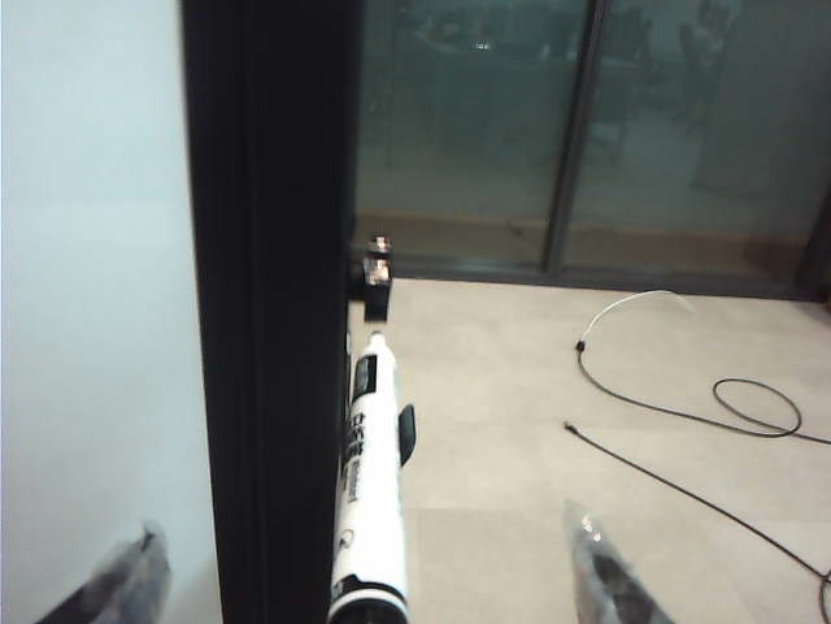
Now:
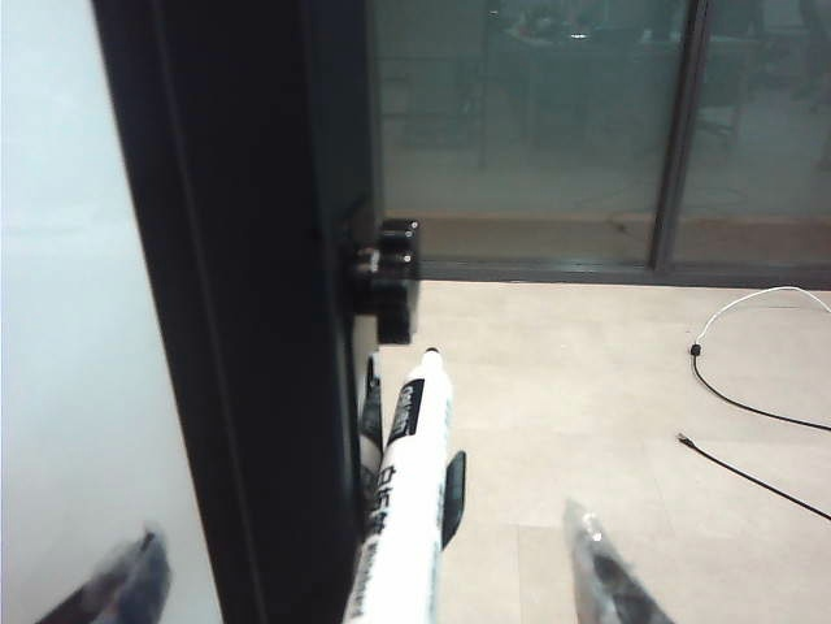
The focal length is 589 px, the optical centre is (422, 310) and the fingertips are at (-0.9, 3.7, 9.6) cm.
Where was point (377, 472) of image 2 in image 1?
[349, 418]
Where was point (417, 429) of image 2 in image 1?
[377, 388]
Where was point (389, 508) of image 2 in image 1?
[364, 439]
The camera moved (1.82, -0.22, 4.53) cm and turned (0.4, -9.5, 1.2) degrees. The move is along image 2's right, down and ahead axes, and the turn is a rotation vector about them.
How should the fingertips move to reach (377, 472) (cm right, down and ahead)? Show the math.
Match in image 1: (349, 418)
Lens distortion: small
Corrected for the turn = (349, 418) rotated by (-0.4, 9.5, -1.2) degrees = (449, 422)
Disparity in x = 449 − 377 = 72 px
Pixels from centre = 449 − 422 = 27 px
Depth = (focal length × move right − pixels from centre × move ahead) ÷ disparity = (589 × 1.82 − 27 × 4.53) ÷ 72 = (1071.98 − 122.31) ÷ 72 = 949.67 ÷ 72 = 13.2 cm
Right of the camera = (x − centre x) × depth ÷ focal length = (377 − 422) × 13.2 ÷ 589 = -1.0 cm
Down from the camera = (y − centre y) × depth ÷ focal length = (472 − 310) × 13.2 ÷ 589 = 3.6 cm
From the fingertips = (right, down, depth) − fingertips = (-1.0, 3.6, 13.2) − (-0.9, 3.7, 9.6) = (-0.1, -0.1, 3.6) cm
Between the fingers? no
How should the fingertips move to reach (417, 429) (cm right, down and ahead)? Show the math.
Match in image 1: (377, 388)
Lens distortion: small
Corrected for the turn = (377, 388) rotated by (-0.4, 9.5, -1.2) degrees = (477, 392)
Disparity in x = 477 − 417 = 60 px
Pixels from centre = 477 − 422 = 55 px
Depth = (focal length × move right − pixels from centre × move ahead) ÷ disparity = (589 × 1.82 − 55 × 4.53) ÷ 60 = (1071.98 − 249.15) ÷ 60 = 822.83 ÷ 60 = 13.7 cm
Right of the camera = (x − centre x) × depth ÷ focal length = (417 − 422) × 13.7 ÷ 589 = -0.1 cm
Down from the camera = (y − centre y) × depth ÷ focal length = (429 − 310) × 13.7 ÷ 589 = 2.8 cm
From the fingertips = (right, down, depth) − fingertips = (-0.1, 2.8, 13.7) − (-0.9, 3.7, 9.6) = (0.8, -0.9, 4.1) cm
Between the fingers? no
